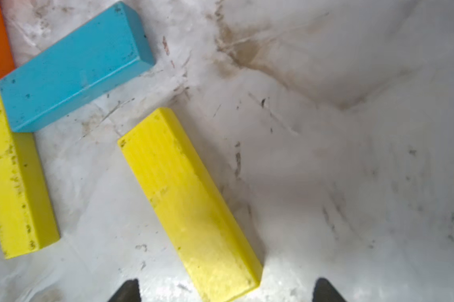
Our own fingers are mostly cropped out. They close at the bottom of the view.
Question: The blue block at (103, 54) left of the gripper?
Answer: yes

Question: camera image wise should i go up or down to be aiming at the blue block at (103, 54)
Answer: up

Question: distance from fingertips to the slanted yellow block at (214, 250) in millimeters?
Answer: 28

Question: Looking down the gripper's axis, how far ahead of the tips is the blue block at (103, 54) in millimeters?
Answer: 73

